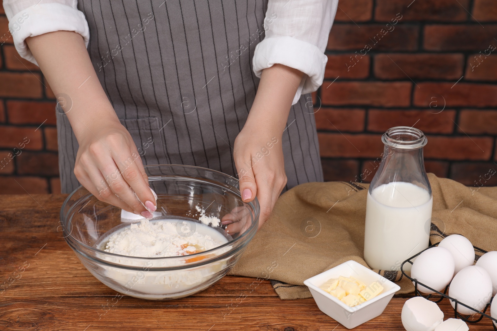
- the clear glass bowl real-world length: 235 mm.
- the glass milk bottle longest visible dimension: 166 mm.
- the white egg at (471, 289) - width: 46 mm.
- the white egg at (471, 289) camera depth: 743 mm.
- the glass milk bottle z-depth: 802 mm.
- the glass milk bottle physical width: 74 mm.
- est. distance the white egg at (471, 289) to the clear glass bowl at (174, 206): 400 mm.
